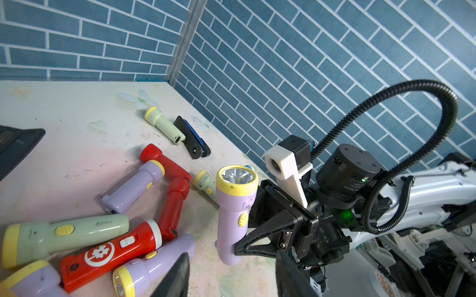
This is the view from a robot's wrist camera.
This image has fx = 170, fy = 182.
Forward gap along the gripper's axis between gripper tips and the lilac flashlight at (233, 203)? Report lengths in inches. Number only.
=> 3.0
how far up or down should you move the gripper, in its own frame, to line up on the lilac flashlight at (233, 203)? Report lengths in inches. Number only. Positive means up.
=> -1.3
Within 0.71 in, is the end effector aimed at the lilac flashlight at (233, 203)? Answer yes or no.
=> No.
